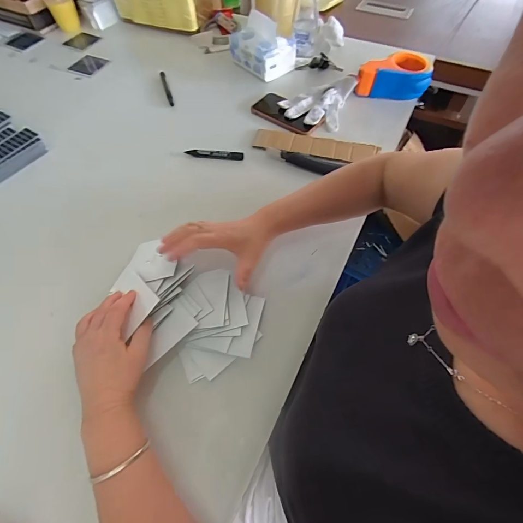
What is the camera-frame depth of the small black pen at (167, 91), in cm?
76.3
